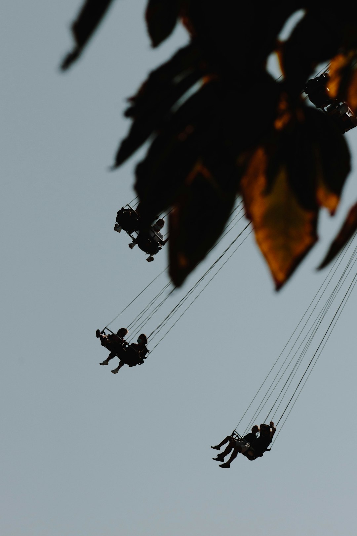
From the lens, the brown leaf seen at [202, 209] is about 790 millimetres away.
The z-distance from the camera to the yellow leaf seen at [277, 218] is 792 millimetres.
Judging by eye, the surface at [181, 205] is 791 millimetres from the camera.
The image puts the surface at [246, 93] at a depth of 792 millimetres.
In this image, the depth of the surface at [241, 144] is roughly 790 millimetres.
